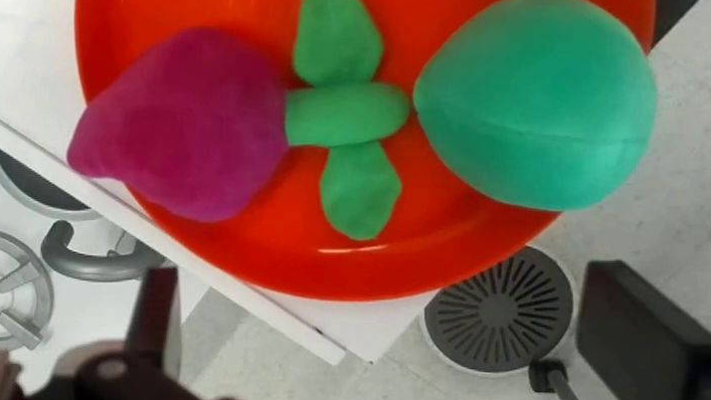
[request] Quick one: the magenta toy seen at (x=202, y=132) nearer the lens than point (x=572, y=295)?
[reply] yes
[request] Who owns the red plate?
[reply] The photo doesn't show who owns it, so I can't tell.
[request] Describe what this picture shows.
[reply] A camera looks down at soft magenta and green toys on a red plate, with white surfaces, a dark slotted disc and parts of a dark gripper around it.
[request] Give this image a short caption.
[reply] Soft toys on a red plate
[request] Find the depth of point (x=641, y=173).
[reply] about 45.4in
[request] Check: point (x=163, y=53) nearer than 5in to camera?
[reply] no
